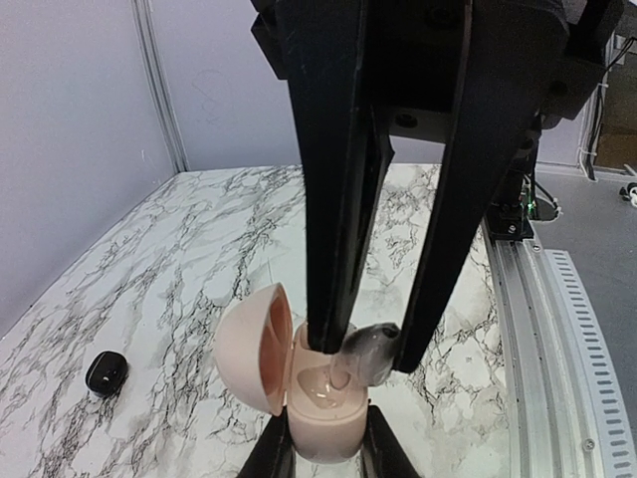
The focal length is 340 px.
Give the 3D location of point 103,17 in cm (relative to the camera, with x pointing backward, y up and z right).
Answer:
(-52.5, 51.8, -50.3)

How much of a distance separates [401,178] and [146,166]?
24.08 inches

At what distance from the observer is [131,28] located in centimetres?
61.5

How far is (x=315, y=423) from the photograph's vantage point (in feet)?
0.224

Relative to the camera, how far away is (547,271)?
0.363m

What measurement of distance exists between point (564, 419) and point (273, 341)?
285 millimetres

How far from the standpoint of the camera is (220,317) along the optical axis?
1.229 feet

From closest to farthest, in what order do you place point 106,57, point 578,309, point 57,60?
point 578,309 → point 57,60 → point 106,57

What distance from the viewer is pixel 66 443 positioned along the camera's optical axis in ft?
0.774

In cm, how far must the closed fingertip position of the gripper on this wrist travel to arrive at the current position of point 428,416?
19.7

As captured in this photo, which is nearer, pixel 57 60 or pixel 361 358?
pixel 361 358

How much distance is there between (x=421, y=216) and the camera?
0.494 metres

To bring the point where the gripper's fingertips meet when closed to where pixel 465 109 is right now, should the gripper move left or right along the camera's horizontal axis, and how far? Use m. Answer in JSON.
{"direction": "right", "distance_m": 0.023}

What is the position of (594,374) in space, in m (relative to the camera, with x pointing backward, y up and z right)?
(-0.236, -0.125, 0.262)

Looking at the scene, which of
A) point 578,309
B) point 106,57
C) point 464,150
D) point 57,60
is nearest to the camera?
point 464,150

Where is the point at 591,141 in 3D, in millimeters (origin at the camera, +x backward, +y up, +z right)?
(-541, 223, 575)

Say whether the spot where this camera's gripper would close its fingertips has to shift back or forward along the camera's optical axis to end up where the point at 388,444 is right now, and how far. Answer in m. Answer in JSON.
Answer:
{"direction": "back", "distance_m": 0.023}

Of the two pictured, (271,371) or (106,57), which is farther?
(106,57)

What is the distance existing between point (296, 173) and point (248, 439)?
1.779 feet

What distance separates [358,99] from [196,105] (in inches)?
33.14

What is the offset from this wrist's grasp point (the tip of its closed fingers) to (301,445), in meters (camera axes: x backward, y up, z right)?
(0.021, 0.004, -0.007)

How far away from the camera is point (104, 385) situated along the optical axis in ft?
0.928

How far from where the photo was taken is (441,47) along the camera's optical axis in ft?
0.222

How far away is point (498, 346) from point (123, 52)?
91.7cm

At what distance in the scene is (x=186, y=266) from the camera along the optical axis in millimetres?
467

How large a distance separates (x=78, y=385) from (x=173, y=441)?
16.2cm

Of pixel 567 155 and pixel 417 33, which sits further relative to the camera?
pixel 567 155
